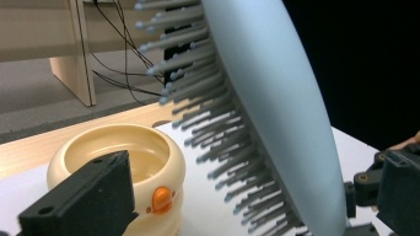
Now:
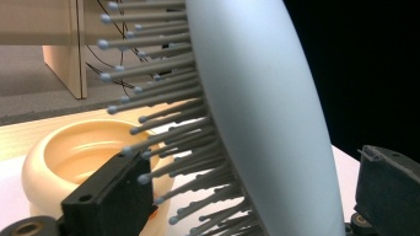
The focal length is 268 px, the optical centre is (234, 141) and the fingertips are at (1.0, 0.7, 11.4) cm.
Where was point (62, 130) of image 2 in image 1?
[78, 137]
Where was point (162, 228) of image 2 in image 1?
[179, 219]
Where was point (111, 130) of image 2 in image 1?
[124, 134]
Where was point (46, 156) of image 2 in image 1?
[66, 162]
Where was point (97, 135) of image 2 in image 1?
[111, 139]
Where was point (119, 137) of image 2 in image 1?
[132, 139]
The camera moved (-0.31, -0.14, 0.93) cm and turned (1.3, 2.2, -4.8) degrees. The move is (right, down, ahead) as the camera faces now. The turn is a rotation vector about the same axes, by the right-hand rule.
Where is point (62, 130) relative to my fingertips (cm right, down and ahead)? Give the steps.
Same point in image 1: (78, 137)
Lens distortion: small
Without the rotation = (78, 137) rotated by (-1.3, -2.2, 4.8) degrees = (65, 129)
Disparity in x = 65 - 62 = 3 px, too small to triangulate
Depth by eye ~ 20.3 cm
Right of the camera ~ -13.2 cm
Down from the camera ~ -0.8 cm
From the fingertips = (right, down, depth) - fingertips = (-13.2, -0.8, 20.3) - (1.0, 0.7, 11.4) = (-14.2, -1.5, 8.9) cm
Between the fingers? no
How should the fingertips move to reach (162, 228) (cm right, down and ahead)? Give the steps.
Same point in image 1: (179, 219)
Lens distortion: small
Without the rotation = (179, 219) rotated by (-1.3, -2.2, 4.8) degrees = (161, 221)
Disparity in y = 221 - 228 = -7 px, too small to triangulate
Depth by eye ~ 23.9 cm
Right of the camera = (x - centre x) * depth / focal length = (162 - 234) * 23.9 / 268 = -6.4 cm
Down from the camera = (y - centre y) * depth / focal length = (228 - 141) * 23.9 / 268 = 7.8 cm
From the fingertips = (right, down, depth) - fingertips = (-6.4, 7.8, 23.9) - (1.0, 0.7, 11.4) = (-7.4, 7.1, 12.5) cm
Between the fingers? no
